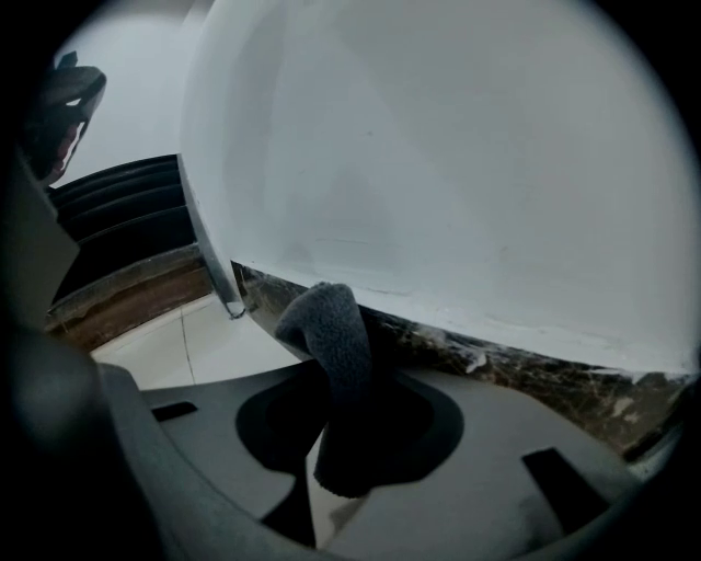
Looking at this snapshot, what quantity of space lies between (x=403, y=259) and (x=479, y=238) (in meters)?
0.042

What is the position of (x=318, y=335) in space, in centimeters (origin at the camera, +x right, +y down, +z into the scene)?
(-1.8, 3.3, 8.6)

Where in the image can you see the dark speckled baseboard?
(526,367)

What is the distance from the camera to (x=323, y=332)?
0.086m

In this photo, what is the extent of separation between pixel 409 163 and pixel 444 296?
0.245 ft

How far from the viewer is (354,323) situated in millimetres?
90

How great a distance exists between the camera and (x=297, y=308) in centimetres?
9.3

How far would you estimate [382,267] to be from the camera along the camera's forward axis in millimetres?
103

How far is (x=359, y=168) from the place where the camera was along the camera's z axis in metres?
0.091

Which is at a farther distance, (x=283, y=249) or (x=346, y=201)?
(x=283, y=249)

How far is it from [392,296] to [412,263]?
0.025 metres

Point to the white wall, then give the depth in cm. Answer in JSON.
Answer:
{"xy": [460, 165], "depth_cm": 6.1}

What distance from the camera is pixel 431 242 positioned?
3.27 inches

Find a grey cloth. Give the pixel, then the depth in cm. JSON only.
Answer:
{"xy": [330, 341], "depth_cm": 8.5}

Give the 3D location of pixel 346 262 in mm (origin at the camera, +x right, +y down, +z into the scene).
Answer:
(-4, -10, 120)

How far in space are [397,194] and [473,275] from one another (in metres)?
0.060

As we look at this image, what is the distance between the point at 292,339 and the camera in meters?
0.097

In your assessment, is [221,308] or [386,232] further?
[221,308]

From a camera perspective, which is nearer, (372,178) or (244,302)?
(372,178)

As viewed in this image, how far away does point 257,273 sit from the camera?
193mm
